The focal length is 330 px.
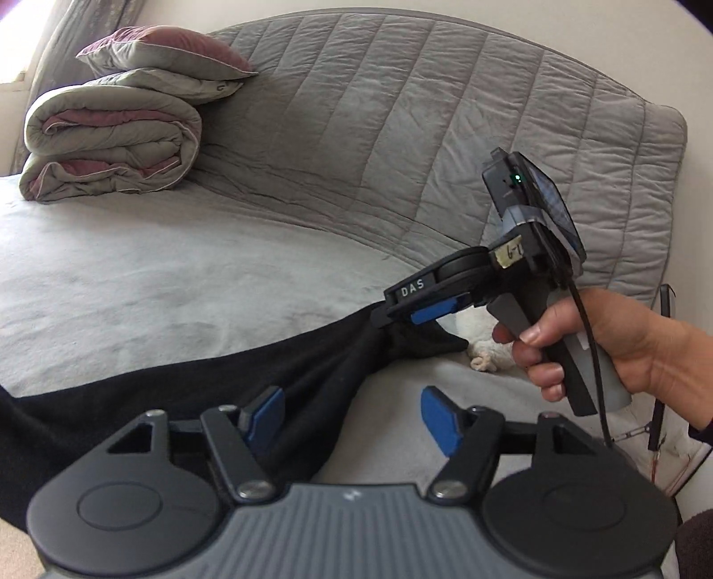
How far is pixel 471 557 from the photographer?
0.041 meters

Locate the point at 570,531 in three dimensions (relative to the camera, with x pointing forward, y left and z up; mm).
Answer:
(40, -39, -39)

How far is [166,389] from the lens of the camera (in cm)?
19.0

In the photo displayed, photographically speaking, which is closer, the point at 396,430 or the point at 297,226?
the point at 396,430

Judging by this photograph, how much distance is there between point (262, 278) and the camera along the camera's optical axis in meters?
0.405

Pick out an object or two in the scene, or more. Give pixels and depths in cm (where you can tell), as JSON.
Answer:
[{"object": "rolled duvet", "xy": [112, 138], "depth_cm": 54.5}, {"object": "pillow", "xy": [165, 54]}]

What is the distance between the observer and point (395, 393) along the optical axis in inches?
11.00

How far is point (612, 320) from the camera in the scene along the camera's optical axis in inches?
6.38

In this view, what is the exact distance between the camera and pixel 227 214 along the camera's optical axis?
62.5 centimetres

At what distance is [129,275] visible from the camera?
0.313 meters

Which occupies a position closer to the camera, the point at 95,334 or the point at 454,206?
the point at 95,334

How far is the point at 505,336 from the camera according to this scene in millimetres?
234

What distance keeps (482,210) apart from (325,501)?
628 mm

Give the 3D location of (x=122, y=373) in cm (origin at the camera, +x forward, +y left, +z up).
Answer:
(19.4, 16.4, -4.2)

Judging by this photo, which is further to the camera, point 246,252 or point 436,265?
point 246,252

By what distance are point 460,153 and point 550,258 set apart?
0.525 meters

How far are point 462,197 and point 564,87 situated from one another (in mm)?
380

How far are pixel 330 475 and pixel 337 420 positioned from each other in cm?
3.9
